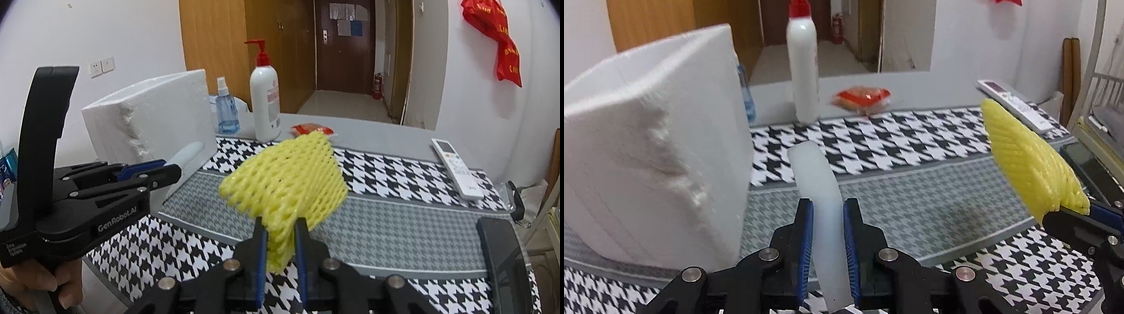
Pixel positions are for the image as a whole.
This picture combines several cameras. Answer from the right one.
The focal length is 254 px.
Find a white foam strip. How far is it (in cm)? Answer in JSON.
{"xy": [815, 179], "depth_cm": 14.5}
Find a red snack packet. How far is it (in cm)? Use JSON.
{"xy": [862, 97], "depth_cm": 37.3}
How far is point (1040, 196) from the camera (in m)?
0.093
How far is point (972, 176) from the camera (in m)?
0.255
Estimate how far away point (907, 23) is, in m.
1.478
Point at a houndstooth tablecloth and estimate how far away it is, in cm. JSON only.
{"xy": [908, 212], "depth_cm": 22.5}
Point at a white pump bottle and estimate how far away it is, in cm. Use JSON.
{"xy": [803, 69], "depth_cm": 30.9}
